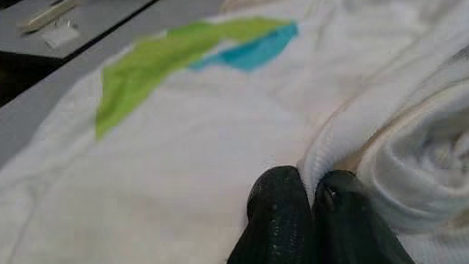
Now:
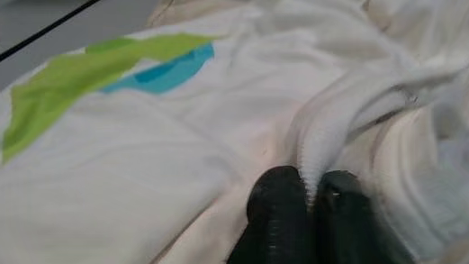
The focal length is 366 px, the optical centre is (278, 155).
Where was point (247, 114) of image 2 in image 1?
[346, 89]
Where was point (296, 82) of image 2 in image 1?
[397, 56]
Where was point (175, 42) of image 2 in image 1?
[253, 24]
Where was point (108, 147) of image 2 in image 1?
[203, 120]
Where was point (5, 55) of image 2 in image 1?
[89, 45]
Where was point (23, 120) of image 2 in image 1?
[114, 98]
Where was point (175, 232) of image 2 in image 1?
hidden
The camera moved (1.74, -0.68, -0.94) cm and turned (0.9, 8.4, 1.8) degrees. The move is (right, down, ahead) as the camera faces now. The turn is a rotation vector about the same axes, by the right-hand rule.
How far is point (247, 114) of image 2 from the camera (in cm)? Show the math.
In image 1: (346, 89)
Lens distortion: small
Without the rotation = (346, 89) rotated by (-0.9, -8.4, -1.8) degrees = (290, 95)
Disparity in x = 290 - 247 = 43 px
Pixels from centre = 290 - 278 = 12 px
Depth = (focal length * move right - pixels from centre * move ahead) / disparity = (366 * 1.74 - 12 * (-0.94)) / 43 = (636.84 - (-11.28)) / 43 = 648.12 / 43 = 15.1 cm
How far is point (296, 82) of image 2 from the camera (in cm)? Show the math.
In image 1: (397, 56)
Lens distortion: small
Without the rotation = (397, 56) rotated by (-0.9, -8.4, -1.8) degrees = (337, 63)
Disparity in x = 337 - 296 = 41 px
Pixels from centre = 337 - 278 = 59 px
Depth = (focal length * move right - pixels from centre * move ahead) / disparity = (366 * 1.74 - 59 * (-0.94)) / 41 = (636.84 - (-55.46)) / 41 = 692.3 / 41 = 16.9 cm
